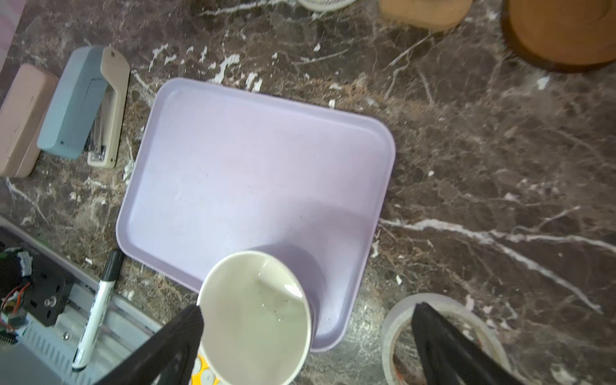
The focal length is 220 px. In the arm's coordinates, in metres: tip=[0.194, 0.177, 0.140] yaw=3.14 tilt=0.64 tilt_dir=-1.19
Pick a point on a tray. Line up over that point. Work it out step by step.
Tray: pixel (257, 170)
Where the gripper would land: (337, 260)
Offset right in the image ≈ -0.090 m
Offset up in the image ≈ 0.092 m
Image right, in the arm's axes = (cos(yaw), sin(yaw)) = (cos(3.14), sin(3.14)) = (-1.000, 0.002)
Image up, in the arm's axes = (-sin(yaw), cos(yaw)) = (-0.002, -1.000)
Move = offset right × image right + offset up × image up = -0.090 × (-1.000, 0.002) + 0.092 × (-0.002, -1.000) = (0.090, -0.092) m
New position = tip + move = (0.194, 0.177) + (0.090, -0.092) = (0.284, 0.085) m
Distance to move = √(0.090² + (-0.092)²) = 0.129 m
Lined up to begin with (within 0.02 m)? 0.129 ≥ 0.02, so no
